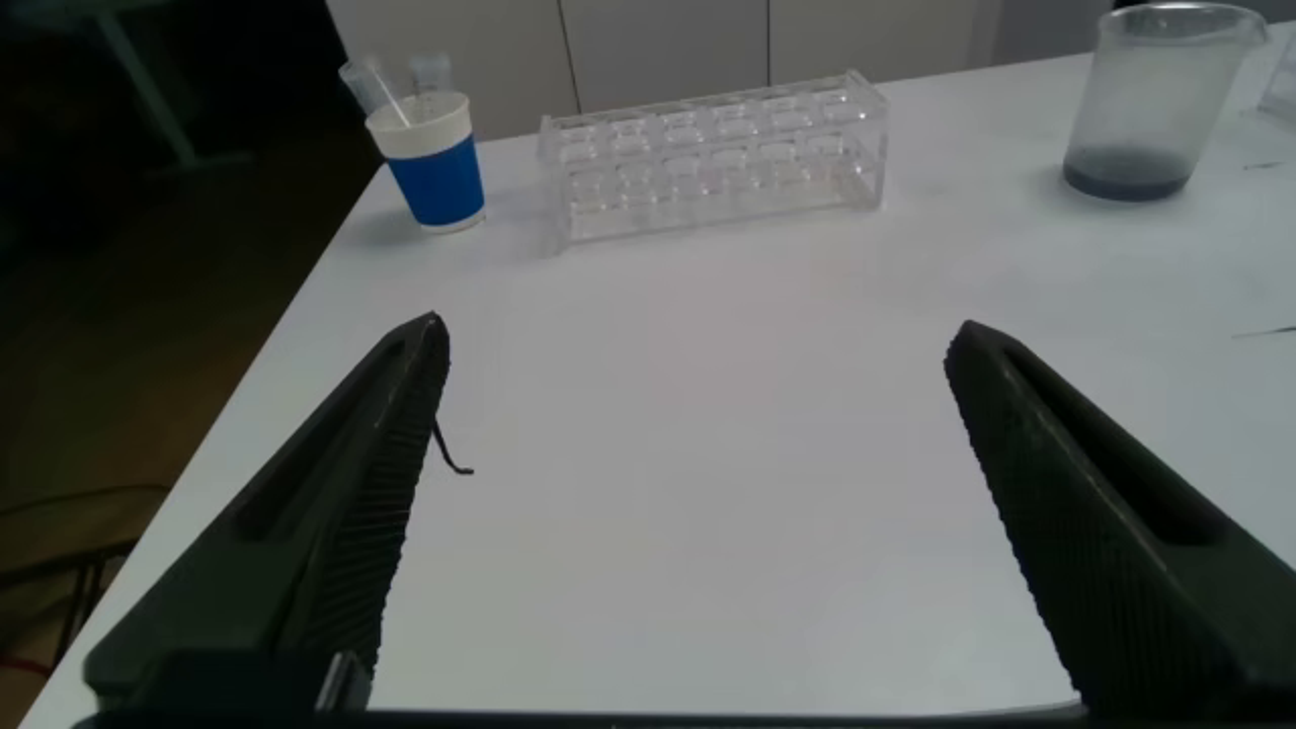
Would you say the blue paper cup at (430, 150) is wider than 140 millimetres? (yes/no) no
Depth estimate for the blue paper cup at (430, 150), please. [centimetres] around 48.0 centimetres
